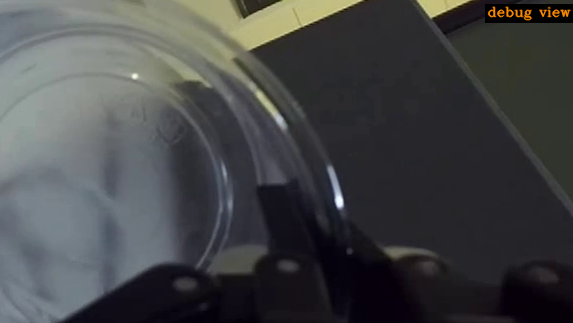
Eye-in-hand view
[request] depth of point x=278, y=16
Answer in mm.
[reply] 5346 millimetres.
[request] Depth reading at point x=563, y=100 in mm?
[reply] 1437 millimetres.
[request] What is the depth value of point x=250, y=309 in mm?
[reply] 125 millimetres.
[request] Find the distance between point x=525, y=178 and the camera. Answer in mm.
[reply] 841 millimetres.
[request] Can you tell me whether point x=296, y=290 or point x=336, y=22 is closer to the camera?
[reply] Point x=296, y=290.
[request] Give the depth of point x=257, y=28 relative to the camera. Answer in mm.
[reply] 5357 millimetres.
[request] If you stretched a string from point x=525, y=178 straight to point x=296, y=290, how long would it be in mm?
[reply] 761 millimetres.
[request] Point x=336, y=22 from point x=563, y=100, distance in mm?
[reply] 511 millimetres.
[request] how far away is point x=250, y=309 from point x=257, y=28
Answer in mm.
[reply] 5329 millimetres.
